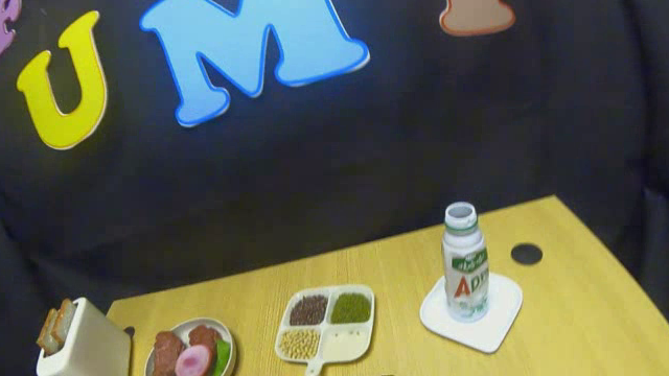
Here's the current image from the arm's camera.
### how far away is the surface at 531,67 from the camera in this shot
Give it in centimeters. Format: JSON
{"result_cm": 50.6}

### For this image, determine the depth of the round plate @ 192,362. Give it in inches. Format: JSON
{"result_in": 17.1}

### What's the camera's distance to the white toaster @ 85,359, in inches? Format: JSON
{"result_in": 15.3}

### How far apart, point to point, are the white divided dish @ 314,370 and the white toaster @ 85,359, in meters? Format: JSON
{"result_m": 0.402}

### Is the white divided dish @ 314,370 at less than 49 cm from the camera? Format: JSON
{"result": true}

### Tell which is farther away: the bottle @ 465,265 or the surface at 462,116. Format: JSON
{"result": "surface at 462,116"}

